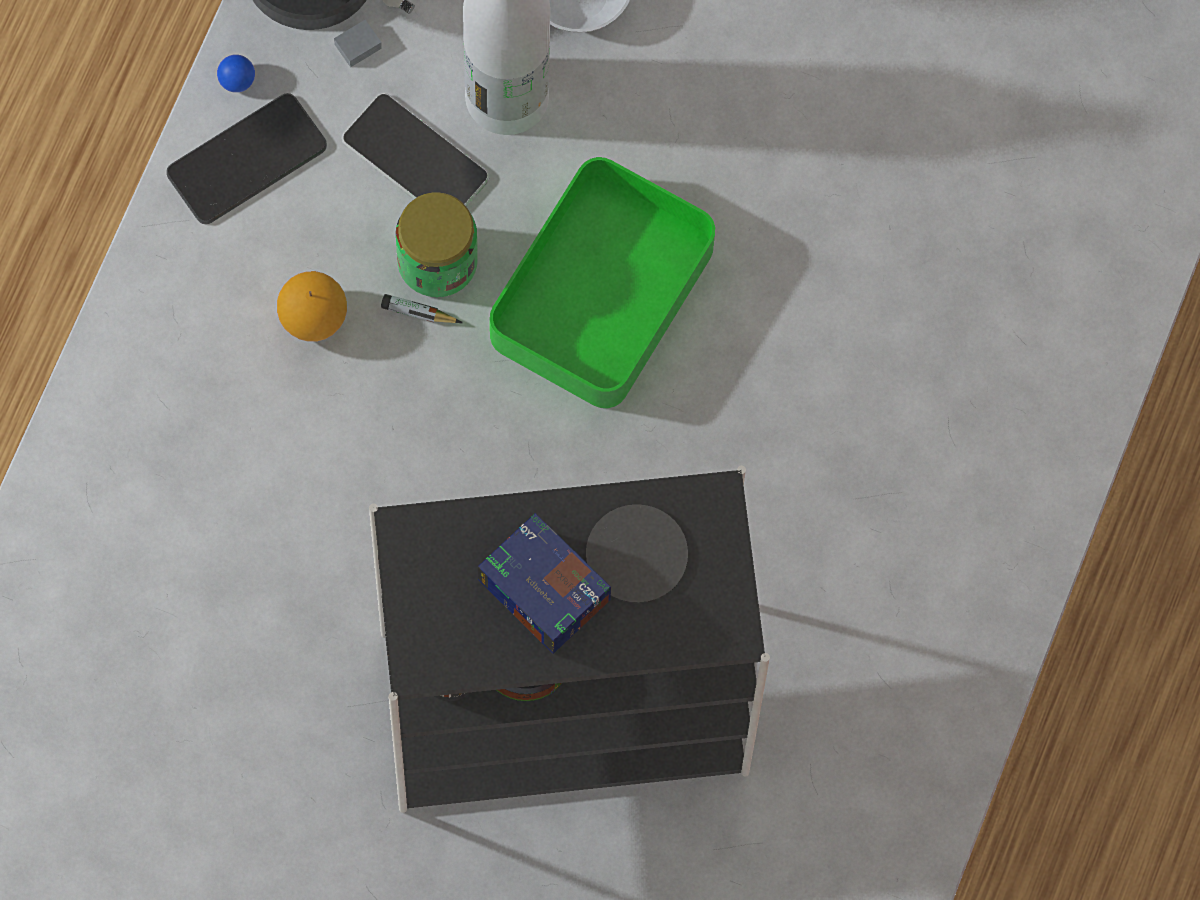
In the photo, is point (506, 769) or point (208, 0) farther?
point (208, 0)

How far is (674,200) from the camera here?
17.038ft

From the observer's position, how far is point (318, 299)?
5.135 metres

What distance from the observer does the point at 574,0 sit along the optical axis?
530.7 centimetres

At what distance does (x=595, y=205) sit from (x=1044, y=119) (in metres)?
0.482

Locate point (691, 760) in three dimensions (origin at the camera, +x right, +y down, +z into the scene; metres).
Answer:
(0.092, 0.312, 5.045)

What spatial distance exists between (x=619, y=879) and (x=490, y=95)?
0.817 metres

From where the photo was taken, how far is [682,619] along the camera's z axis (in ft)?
15.268

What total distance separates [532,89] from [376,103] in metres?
0.191

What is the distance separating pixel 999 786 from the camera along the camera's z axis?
5.933m

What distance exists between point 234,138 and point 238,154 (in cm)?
1.8

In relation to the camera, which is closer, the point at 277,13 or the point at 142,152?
the point at 277,13

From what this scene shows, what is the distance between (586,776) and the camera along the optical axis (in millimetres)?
5038

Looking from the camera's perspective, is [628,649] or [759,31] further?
[759,31]

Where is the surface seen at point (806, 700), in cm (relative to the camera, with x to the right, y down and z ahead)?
(20.9, 25.3, 508.1)

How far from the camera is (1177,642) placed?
599.1 cm

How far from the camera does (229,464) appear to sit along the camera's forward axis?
514.8 cm
